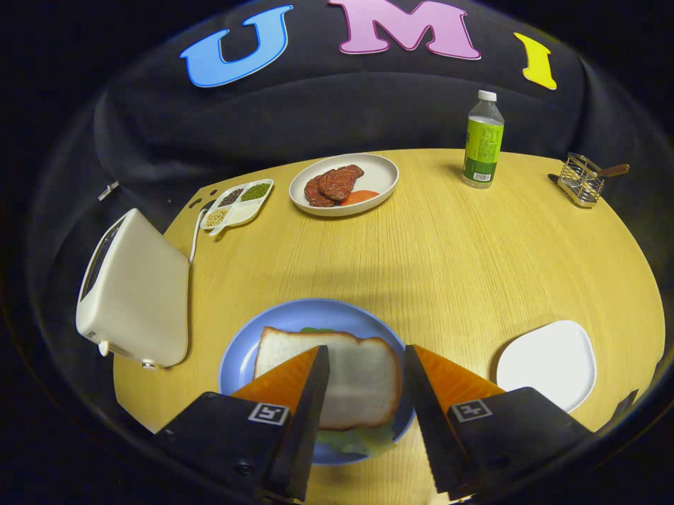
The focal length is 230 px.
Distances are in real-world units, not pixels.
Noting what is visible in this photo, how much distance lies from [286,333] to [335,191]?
268mm

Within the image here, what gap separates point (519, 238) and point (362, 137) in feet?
1.54

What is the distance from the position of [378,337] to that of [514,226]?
0.28m

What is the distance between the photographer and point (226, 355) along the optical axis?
0.20m

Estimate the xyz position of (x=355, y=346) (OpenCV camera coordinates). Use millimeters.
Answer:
(15, 96, 190)

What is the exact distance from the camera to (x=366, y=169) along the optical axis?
0.45 meters

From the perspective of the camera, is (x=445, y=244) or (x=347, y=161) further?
(x=347, y=161)

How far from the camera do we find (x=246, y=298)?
0.970 ft

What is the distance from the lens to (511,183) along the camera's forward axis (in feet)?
1.13

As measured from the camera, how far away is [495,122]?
0.780 feet

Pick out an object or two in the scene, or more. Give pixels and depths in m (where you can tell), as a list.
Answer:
- toaster (137, 294)
- blue plate (242, 351): 0.212 m
- leafy greens (361, 440)
- bottle (482, 140): 0.273 m
- wire rack (582, 180)
- white tray (548, 362): 0.133 m

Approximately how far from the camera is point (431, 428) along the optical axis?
0.06 meters

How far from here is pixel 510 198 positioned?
0.32m

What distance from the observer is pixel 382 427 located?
130 millimetres

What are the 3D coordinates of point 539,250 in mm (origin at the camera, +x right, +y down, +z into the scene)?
(282, -7, 231)

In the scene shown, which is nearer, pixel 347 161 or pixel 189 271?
pixel 189 271

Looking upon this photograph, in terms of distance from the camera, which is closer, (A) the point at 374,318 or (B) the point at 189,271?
(A) the point at 374,318

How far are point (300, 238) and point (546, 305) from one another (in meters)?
0.36
